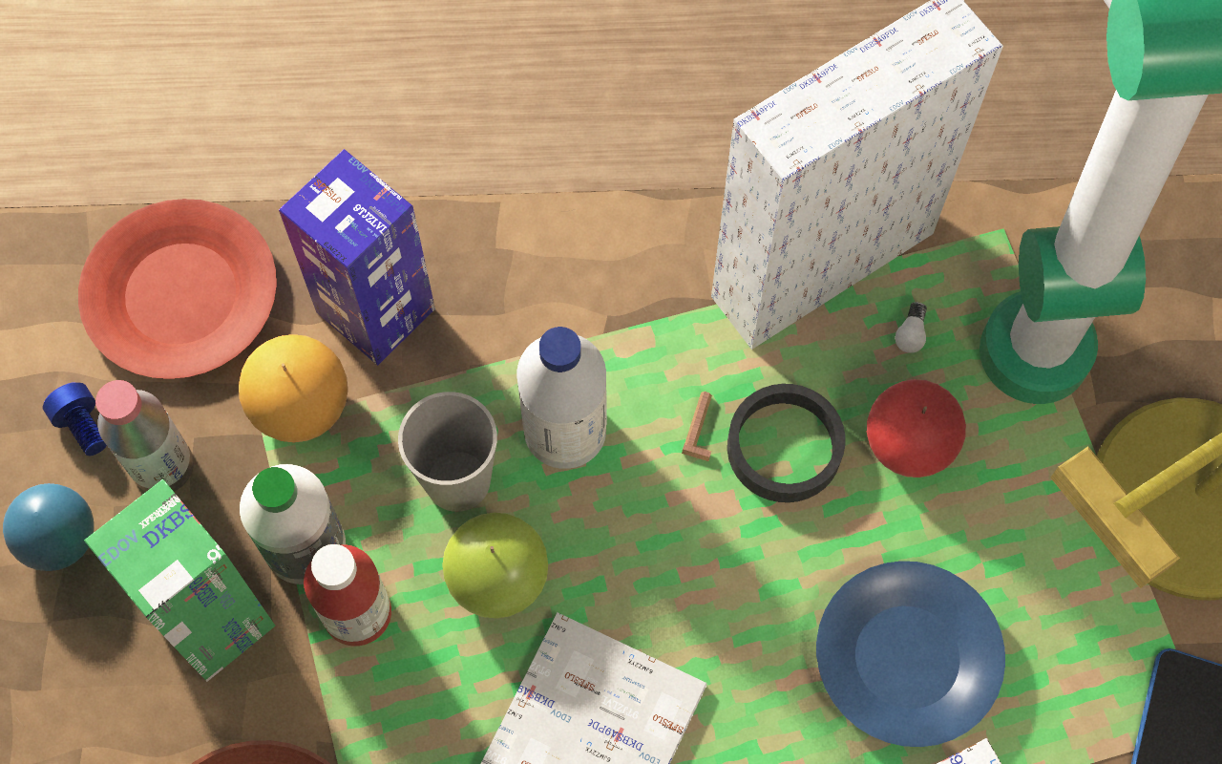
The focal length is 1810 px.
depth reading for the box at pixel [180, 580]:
120 centimetres.
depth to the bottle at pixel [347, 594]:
129 centimetres.
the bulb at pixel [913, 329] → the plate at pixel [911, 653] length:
26 centimetres.
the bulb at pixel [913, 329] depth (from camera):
146 centimetres.
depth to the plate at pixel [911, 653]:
138 centimetres.
